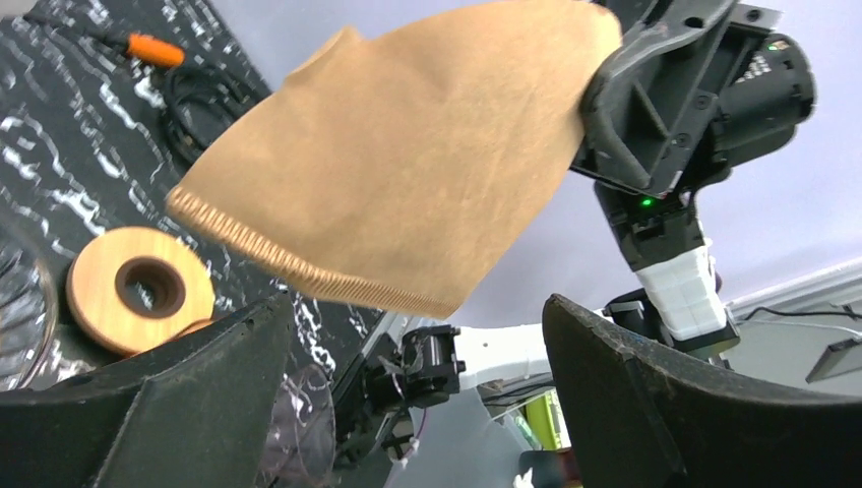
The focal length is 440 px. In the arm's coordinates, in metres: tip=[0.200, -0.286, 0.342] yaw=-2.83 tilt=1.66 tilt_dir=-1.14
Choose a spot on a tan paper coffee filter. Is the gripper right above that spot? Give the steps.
Tan paper coffee filter: pixel (375, 183)
Spot straight below the gripper: (416, 300)
Error right in the image ≈ -0.043 m
Error up in the image ≈ 0.002 m
Image right, in the arm's axes = (cos(yaw), sin(yaw)) = (cos(-2.83), sin(-2.83)) = (-0.952, -0.307)
Image up, in the arm's axes = (-sin(yaw), cos(yaw)) = (0.307, -0.952)
Move = error right · image right + error up · image up = -0.043 · (-0.952, -0.307) + 0.002 · (0.307, -0.952) = (0.042, 0.011) m
Target = tip + move = (0.200, -0.286) + (0.042, 0.011) = (0.242, -0.275) m
Distance to move = √(0.042² + 0.011²) = 0.043 m
Lined up (within 0.02 m)? 0.043 ≥ 0.02, so no
